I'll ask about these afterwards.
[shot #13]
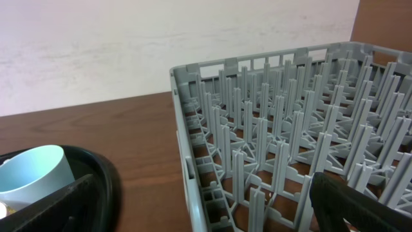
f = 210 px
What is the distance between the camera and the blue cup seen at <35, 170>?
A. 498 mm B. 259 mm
B
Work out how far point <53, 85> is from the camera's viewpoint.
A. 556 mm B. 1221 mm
A
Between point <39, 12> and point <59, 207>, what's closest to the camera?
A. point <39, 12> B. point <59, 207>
B
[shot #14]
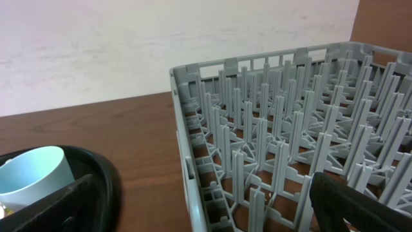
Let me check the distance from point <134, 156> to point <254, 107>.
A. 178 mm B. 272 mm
B
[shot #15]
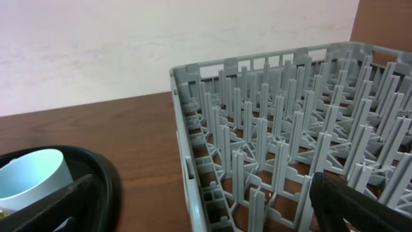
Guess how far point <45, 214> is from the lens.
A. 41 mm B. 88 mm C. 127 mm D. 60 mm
D
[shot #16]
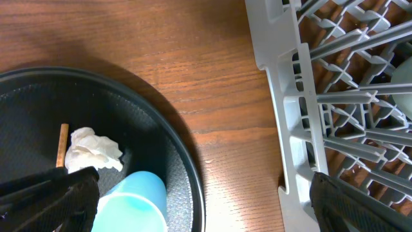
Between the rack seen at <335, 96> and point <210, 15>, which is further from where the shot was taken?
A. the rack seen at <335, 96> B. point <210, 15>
B
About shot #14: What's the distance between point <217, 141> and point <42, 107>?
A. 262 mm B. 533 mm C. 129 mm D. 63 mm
B
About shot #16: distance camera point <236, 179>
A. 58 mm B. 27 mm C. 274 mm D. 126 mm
C
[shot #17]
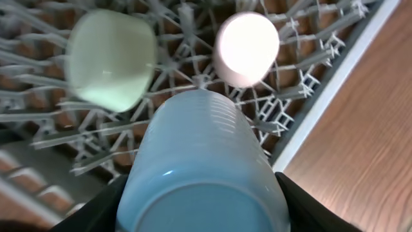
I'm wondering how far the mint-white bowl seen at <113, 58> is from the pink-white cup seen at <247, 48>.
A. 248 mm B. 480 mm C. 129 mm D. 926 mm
C
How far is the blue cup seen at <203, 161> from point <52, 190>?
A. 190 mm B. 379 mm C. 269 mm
C
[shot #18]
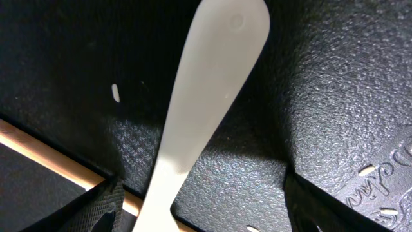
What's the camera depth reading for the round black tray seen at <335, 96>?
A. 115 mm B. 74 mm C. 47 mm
B
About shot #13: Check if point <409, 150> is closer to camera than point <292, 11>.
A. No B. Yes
B
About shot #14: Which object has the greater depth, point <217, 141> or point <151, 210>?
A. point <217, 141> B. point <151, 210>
A
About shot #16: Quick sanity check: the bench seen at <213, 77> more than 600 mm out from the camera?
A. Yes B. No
B
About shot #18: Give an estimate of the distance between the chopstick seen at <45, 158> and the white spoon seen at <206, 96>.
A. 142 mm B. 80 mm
B
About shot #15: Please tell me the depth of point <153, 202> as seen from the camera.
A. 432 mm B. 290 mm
B
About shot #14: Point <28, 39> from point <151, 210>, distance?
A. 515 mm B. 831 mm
A
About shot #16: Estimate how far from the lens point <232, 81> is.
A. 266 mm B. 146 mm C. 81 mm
A
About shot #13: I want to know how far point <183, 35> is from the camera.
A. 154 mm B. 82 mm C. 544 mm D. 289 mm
C
